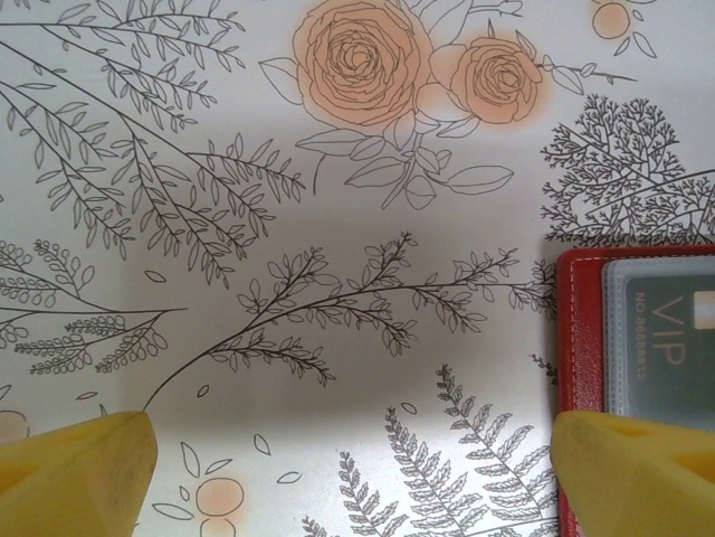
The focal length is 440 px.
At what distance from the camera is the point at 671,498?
66mm

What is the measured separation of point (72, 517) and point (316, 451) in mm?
65

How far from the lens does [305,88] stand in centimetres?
12.3

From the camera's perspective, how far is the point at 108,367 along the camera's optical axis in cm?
11.6

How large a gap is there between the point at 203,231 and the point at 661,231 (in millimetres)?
140

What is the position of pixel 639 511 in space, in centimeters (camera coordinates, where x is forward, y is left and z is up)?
(7.1, -4.6, -4.0)

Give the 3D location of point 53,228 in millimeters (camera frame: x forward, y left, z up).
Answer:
(115, 82, 11)

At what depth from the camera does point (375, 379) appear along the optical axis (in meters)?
0.125

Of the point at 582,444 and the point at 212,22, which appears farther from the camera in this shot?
the point at 212,22

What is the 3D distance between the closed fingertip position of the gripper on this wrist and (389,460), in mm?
39

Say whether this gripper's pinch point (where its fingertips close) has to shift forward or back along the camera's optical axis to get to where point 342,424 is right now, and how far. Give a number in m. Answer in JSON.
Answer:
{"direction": "forward", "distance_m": 0.030}

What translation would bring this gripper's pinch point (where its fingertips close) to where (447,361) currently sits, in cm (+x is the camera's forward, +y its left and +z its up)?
(3.4, -2.4, 0.7)

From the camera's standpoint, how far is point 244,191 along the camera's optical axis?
12.1 cm

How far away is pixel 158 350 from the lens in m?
0.118

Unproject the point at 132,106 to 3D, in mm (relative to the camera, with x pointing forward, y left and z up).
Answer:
(118, 62, 44)

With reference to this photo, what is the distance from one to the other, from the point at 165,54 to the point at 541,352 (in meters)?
0.138

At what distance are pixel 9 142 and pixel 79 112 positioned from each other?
19mm

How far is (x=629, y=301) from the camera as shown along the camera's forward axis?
12.3cm

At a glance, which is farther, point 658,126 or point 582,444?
point 658,126

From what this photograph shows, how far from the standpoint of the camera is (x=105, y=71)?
0.383 ft

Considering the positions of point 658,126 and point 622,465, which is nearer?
point 622,465

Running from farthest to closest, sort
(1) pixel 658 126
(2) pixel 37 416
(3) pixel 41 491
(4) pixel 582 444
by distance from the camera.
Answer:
(1) pixel 658 126 → (2) pixel 37 416 → (4) pixel 582 444 → (3) pixel 41 491

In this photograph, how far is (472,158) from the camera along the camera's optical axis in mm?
129

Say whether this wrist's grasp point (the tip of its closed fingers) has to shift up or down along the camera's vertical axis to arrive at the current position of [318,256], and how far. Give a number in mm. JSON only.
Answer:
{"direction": "up", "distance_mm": 38}

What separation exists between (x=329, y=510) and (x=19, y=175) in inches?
4.90

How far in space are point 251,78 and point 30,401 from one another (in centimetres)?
10.5

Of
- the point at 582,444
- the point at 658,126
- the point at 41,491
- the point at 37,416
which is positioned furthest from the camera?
the point at 658,126
